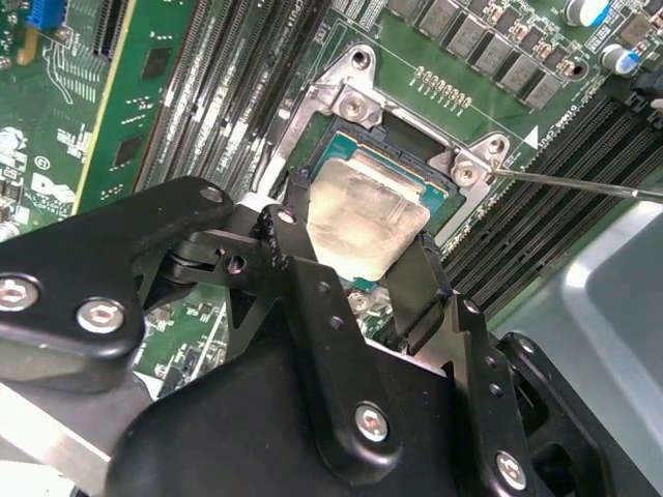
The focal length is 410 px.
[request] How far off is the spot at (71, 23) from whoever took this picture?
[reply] 12.3 cm
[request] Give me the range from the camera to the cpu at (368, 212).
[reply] 14.2 cm
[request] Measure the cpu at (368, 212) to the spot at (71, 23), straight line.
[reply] 10.9 cm
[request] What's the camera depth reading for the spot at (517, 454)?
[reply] 7.1 cm
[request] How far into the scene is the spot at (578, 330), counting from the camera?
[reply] 15.9 cm
